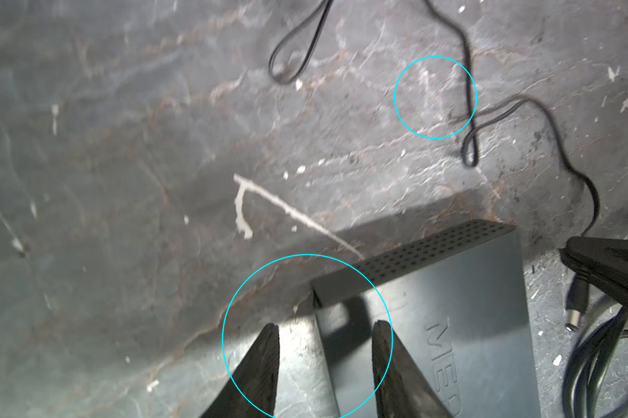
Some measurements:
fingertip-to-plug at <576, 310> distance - 13.5 cm
